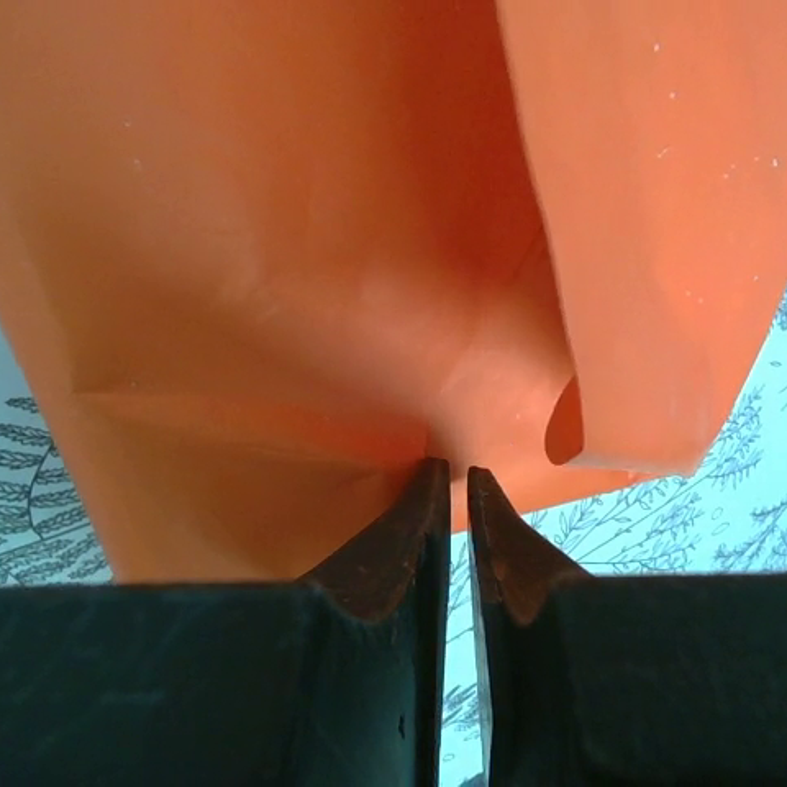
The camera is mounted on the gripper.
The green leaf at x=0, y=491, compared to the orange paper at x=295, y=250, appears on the left side in the image.
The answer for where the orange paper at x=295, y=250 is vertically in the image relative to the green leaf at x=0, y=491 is up.
